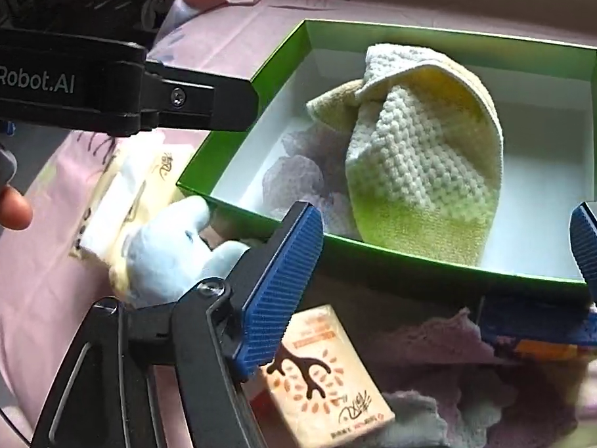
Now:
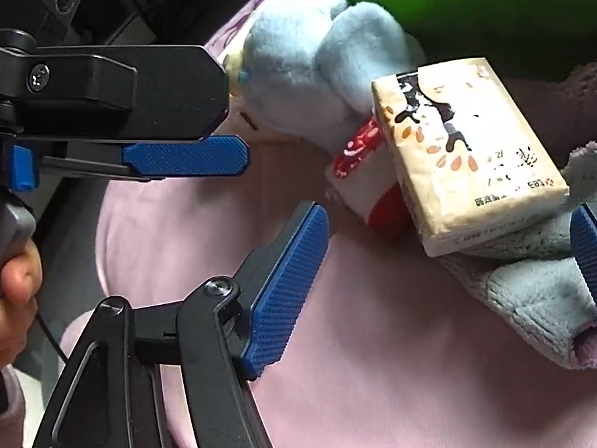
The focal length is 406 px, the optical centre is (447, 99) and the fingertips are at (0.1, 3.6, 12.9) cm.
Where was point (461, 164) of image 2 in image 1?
[318, 408]
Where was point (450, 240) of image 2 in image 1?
out of view
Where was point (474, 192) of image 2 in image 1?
[329, 428]
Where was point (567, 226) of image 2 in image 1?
[395, 438]
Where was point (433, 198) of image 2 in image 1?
[301, 432]
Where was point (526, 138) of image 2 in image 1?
[363, 384]
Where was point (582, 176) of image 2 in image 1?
[404, 406]
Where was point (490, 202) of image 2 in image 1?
[340, 435]
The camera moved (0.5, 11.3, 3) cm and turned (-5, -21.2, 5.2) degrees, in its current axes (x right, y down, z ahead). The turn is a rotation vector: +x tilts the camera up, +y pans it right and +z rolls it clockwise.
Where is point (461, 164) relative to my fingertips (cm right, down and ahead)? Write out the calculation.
Same point in image 1: (318, 408)
Lens distortion: too large to triangulate
Estimated depth ≈ 13.5 cm
Right of the camera = (x - centre x) · depth / focal length = (461 - 447) · 13.5 / 406 = 0.5 cm
Down from the camera = (y - centre y) · depth / focal length = (164 - 99) · 13.5 / 406 = 2.2 cm
From the fingertips = (right, down, depth) - fingertips = (0.5, 2.2, 13.5) - (0.1, 3.6, 12.9) = (0.4, -1.4, 0.6) cm
Would closing now pinch that exact spot? maybe
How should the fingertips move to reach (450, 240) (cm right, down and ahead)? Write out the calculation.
Same point in image 1: out of view, so can't triangulate
Estimated depth ≈ 12.3 cm
Right of the camera = (x - centre x) · depth / focal length = (450 - 447) · 12.3 / 406 = 0.1 cm
Down from the camera = (y - centre y) · depth / focal length = (240 - 99) · 12.3 / 406 = 4.3 cm
From the fingertips = (right, down, depth) - fingertips = (0.1, 4.3, 12.3) - (0.1, 3.6, 12.9) = (0.0, 0.7, -0.6) cm
Would closing now pinch that exact spot? yes
